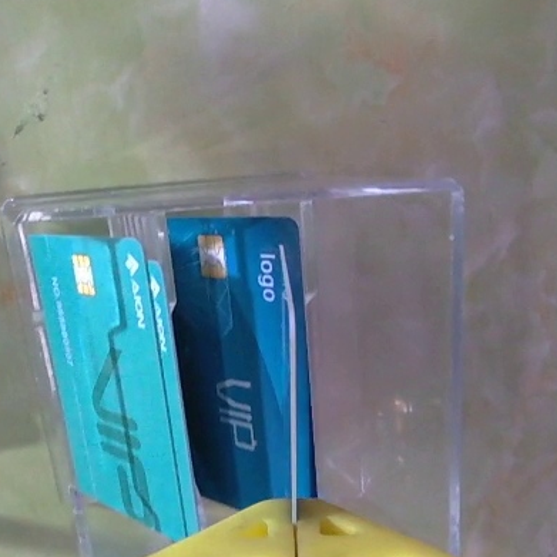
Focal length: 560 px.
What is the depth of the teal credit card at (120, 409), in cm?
16.2
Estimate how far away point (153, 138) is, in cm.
16.8
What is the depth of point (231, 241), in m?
0.137
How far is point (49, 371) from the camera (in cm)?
18.1
